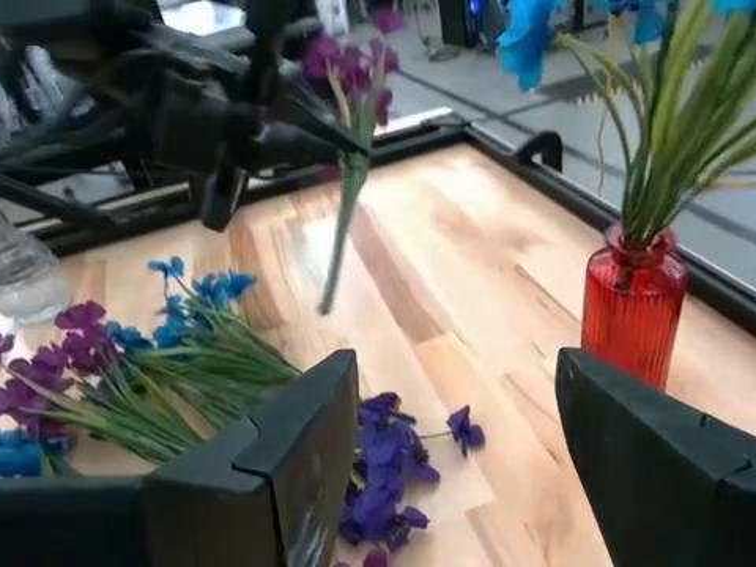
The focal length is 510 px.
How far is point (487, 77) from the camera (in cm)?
440.8
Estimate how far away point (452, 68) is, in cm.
483.4
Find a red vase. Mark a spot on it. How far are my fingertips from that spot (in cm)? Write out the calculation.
Where the fingertips would meet: pixel (460, 376), depth ≈ 10.9 cm
Red vase: pixel (632, 300), depth ≈ 26.4 cm
Ahead = object depth - fingertip depth = 26.4 - 10.9 = 15.5 cm
Right of the fingertips ≈ 10.4 cm
Down from the fingertips ≈ -1.3 cm
Distance = √(ahead² + right² + down²) = √(15.5² + 10.4² + (-1.3)²) = 18.7 cm
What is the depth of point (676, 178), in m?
0.223
